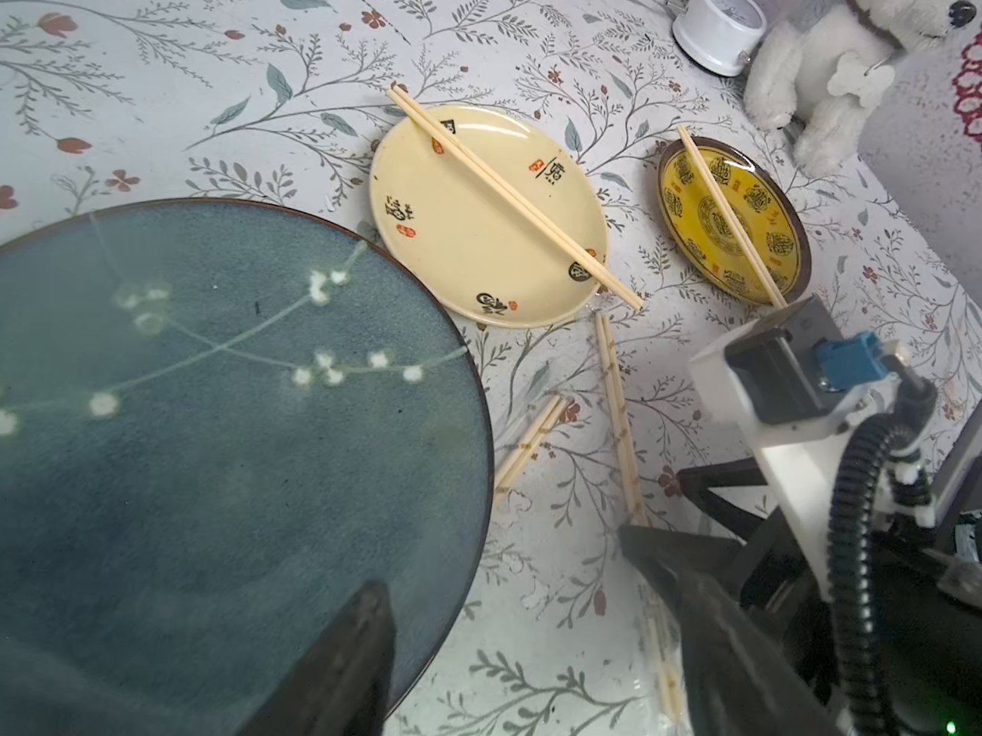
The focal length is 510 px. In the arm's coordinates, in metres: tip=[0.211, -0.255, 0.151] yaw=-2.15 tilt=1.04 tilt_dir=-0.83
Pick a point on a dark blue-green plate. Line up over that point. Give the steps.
Dark blue-green plate: at (174, 416)
Going straight down, the gripper lands at: (410, 615)
Error right in the picture ≈ -0.100 m
Error up in the picture ≈ 0.062 m
Picture right, in the arm's axes = (cos(yaw), sin(yaw)) = (cos(-2.15), sin(-2.15)) = (-0.547, -0.837)
Picture up, in the arm's axes = (-sin(yaw), cos(yaw)) = (0.837, -0.547)
Move = error right · picture right + error up · picture up = -0.100 · (-0.547, -0.837) + 0.062 · (0.837, -0.547) = (0.107, 0.050) m
Target = tip + move = (0.211, -0.255) + (0.107, 0.050) = (0.318, -0.205) m
Length of the move = √(0.107² + 0.050²) = 0.118 m
Already lined up (within 0.02 m)? 0.118 ≥ 0.02, so no
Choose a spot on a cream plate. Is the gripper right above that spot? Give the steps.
Cream plate: at (491, 268)
Going straight down, the gripper lands at: (410, 615)
Error right in the picture ≈ 0.023 m
Error up in the picture ≈ 0.166 m
Picture right, in the arm's axes = (cos(yaw), sin(yaw)) = (cos(-2.15), sin(-2.15)) = (-0.547, -0.837)
Picture up, in the arm's axes = (-sin(yaw), cos(yaw)) = (0.837, -0.547)
Move = error right · picture right + error up · picture up = 0.023 · (-0.547, -0.837) + 0.166 · (0.837, -0.547) = (0.126, -0.110) m
Target = tip + move = (0.211, -0.255) + (0.126, -0.110) = (0.337, -0.365) m
Length of the move = √(0.126² + (-0.110)²) = 0.167 m
Lined up (within 0.02 m)? 0.167 ≥ 0.02, so no
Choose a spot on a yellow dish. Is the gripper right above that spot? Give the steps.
Yellow dish: at (698, 227)
Going straight down, the gripper lands at: (410, 615)
Error right in the picture ≈ 0.196 m
Error up in the picture ≈ 0.259 m
Picture right, in the arm's axes = (cos(yaw), sin(yaw)) = (cos(-2.15), sin(-2.15)) = (-0.547, -0.837)
Picture up, in the arm's axes = (-sin(yaw), cos(yaw)) = (0.837, -0.547)
Move = error right · picture right + error up · picture up = 0.196 · (-0.547, -0.837) + 0.259 · (0.837, -0.547) = (0.110, -0.306) m
Target = tip + move = (0.211, -0.255) + (0.110, -0.306) = (0.321, -0.561) m
Length of the move = √(0.110² + (-0.306)²) = 0.325 m
Lined up (within 0.02 m)? 0.325 ≥ 0.02, so no
